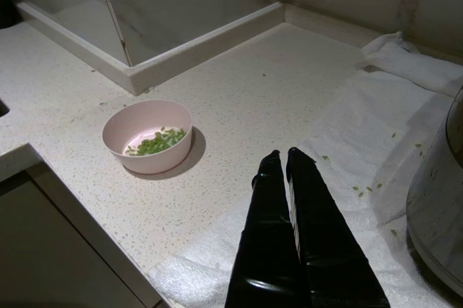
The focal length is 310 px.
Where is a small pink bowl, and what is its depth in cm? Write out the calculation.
Position in the image: (132, 126)
Endpoints: (102, 137), (191, 137)
Span in pixels = 191 - 102 = 89 px
True span ~ 12.0 cm
Depth = focal length * true span / span in pixels = 310 * 12.0 / 89 = 41.8 cm
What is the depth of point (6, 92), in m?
0.551
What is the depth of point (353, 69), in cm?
58.5
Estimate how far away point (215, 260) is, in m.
0.326
